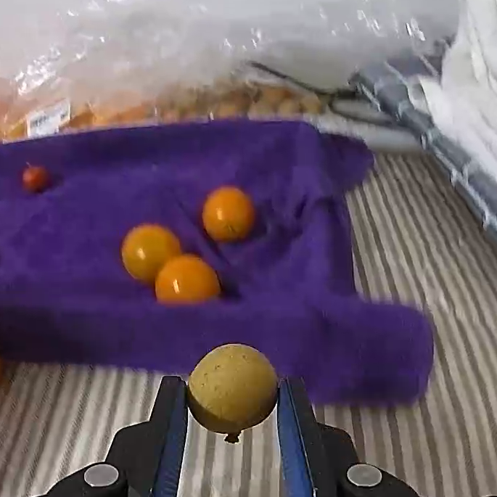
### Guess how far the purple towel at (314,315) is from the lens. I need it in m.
About 0.182m.

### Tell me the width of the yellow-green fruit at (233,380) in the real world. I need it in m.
About 0.024m.

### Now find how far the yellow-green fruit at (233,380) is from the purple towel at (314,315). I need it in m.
About 0.079m.

